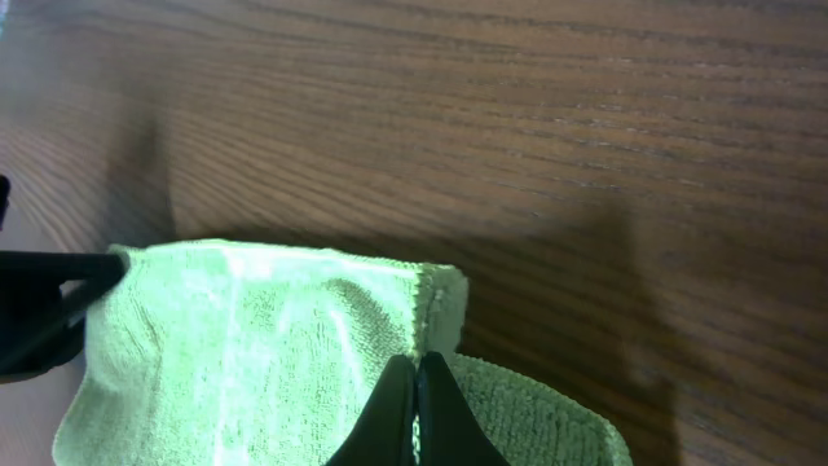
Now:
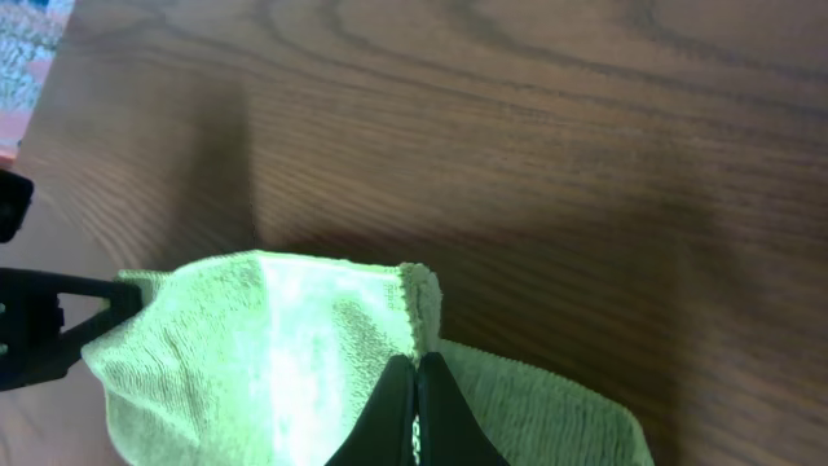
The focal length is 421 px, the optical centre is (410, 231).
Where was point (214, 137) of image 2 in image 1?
[151, 108]
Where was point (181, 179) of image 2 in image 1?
[121, 156]
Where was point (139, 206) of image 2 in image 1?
[81, 189]
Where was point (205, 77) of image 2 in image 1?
[142, 41]
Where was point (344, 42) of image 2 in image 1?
out of view
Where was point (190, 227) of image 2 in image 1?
[129, 209]
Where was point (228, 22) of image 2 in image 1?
out of view
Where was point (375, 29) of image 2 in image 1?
out of view
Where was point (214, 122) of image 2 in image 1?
[151, 91]
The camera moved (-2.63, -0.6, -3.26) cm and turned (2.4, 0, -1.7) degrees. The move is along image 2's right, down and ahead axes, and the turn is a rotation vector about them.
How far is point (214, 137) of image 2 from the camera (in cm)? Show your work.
Same point in image 1: (151, 108)
Lens distortion: small
With the camera's turn undone = (151, 108) rotated by (-2.4, 0, 1.7) degrees = (157, 119)
Disparity in x = 157 − 214 = -57 px
Pixels from centre = 157 − 410 = -253 px
Depth = (focal length × move right − pixels from centre × move ahead) / disparity = (421 × (-2.63) − (-253) × (-3.26)) / (-57) = (-1107.23 − 824.78) / (-57) = -1932.01 / (-57) = 33.9 cm
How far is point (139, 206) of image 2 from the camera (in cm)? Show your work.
Same point in image 1: (81, 189)
Lens distortion: small
With the camera's turn undone = (81, 189) rotated by (-2.4, 0, 1.7) degrees = (83, 197)
Disparity in x = 83 − 139 = -56 px
Pixels from centre = 83 − 410 = -327 px
Depth = (focal length × move right − pixels from centre × move ahead) / disparity = (421 × (-2.63) − (-327) × (-3.26)) / (-56) = (-1107.23 − 1066.02) / (-56) = -2173.25 / (-56) = 38.8 cm
